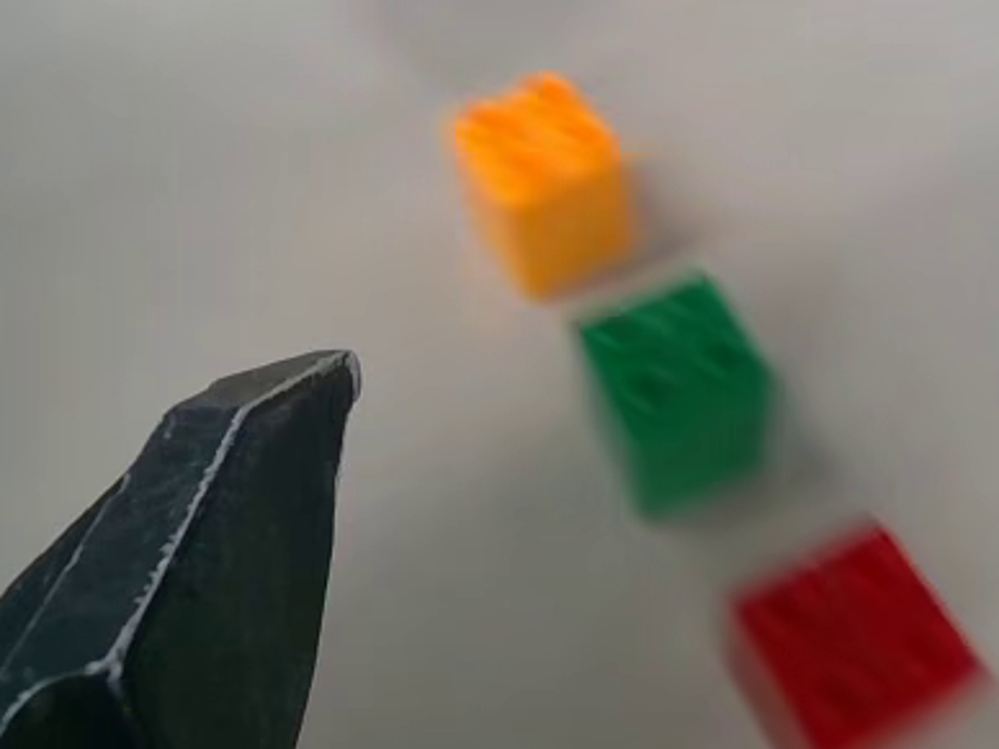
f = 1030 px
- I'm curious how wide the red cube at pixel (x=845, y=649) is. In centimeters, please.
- 3.6 cm
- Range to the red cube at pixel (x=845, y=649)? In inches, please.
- 6.7 in
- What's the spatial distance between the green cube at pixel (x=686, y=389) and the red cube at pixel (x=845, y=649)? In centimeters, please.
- 5.3 cm
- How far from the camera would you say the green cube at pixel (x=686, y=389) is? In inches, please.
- 7.6 in
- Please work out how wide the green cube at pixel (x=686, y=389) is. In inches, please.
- 1.2 in
